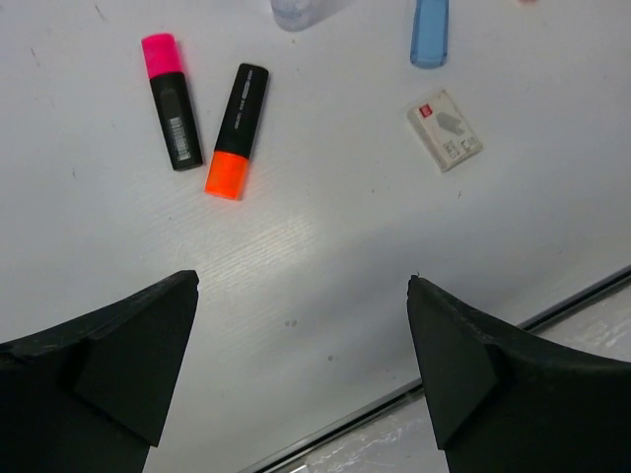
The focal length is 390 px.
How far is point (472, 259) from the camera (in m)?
0.296
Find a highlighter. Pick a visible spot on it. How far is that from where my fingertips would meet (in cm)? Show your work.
Where the fingertips would meet: pixel (299, 283), depth ≈ 14.9 cm
Highlighter: pixel (238, 132), depth ≈ 29.0 cm
Forward = object depth - fingertip depth = 29.0 - 14.9 = 14.1 cm
Right of the fingertips ≈ -5.2 cm
Down from the fingertips ≈ -9.7 cm
Straight-line distance = √(forward² + right² + down²) = √(14.1² + (-5.2)² + (-9.7)²) = 17.9 cm
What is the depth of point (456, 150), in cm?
28.4
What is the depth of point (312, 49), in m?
0.305
